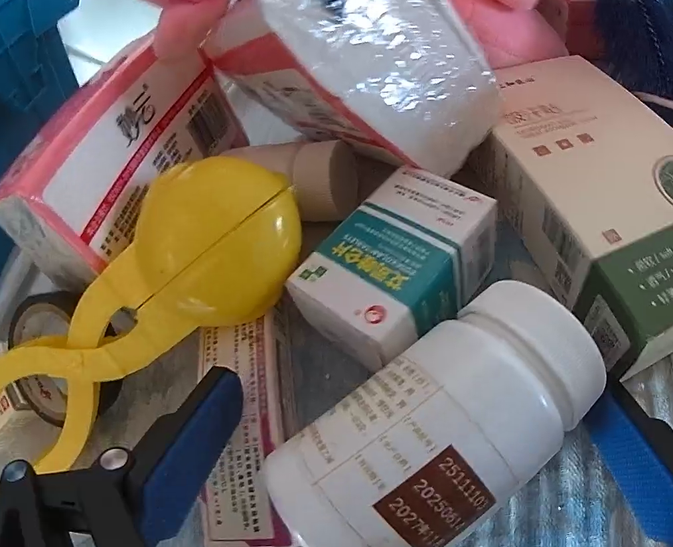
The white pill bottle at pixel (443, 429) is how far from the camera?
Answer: 0.078 m
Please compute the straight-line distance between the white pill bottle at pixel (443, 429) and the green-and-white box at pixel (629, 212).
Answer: 0.090 m
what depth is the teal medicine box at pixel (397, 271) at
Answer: 0.112 m
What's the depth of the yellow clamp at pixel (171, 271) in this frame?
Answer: 0.118 m
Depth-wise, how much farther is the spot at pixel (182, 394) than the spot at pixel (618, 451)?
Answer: 0.072 m
